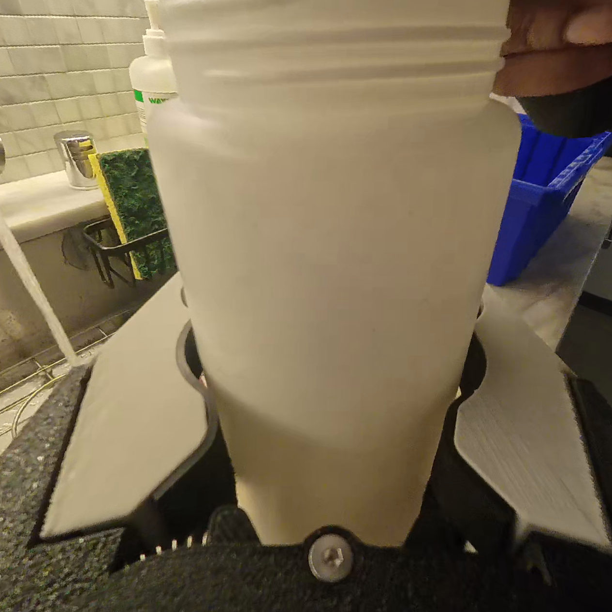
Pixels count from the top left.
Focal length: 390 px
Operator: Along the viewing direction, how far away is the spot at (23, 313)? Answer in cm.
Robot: 47.4 cm
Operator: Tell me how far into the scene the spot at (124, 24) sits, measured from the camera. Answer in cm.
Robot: 53.5 cm
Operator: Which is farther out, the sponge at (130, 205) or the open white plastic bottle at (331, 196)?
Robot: the sponge
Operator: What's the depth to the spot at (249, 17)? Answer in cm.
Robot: 4.8 cm
